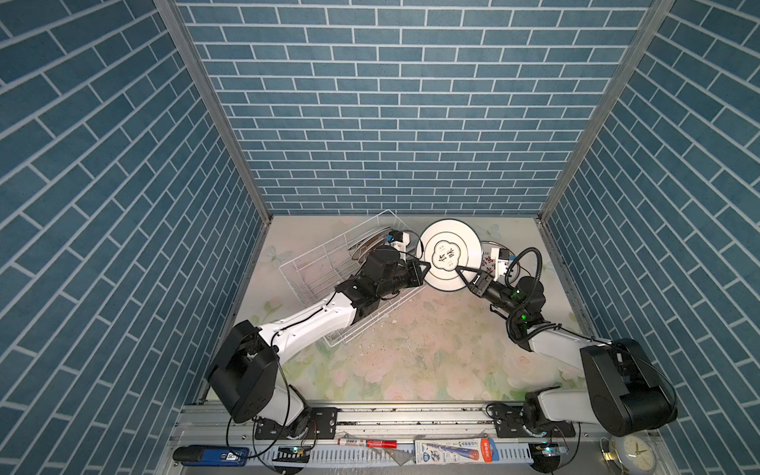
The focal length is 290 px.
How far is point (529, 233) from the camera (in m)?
1.18
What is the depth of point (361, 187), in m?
1.17
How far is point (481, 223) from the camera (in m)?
1.21
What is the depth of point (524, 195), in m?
1.20
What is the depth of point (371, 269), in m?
0.61
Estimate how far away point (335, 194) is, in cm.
118.8
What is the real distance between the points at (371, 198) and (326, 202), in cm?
19.3
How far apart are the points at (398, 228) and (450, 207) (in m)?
0.30
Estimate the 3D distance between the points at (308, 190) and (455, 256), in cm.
67.6
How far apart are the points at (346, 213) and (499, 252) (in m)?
0.72
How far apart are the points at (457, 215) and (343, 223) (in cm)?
49.8
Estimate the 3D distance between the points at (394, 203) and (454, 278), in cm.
52.5
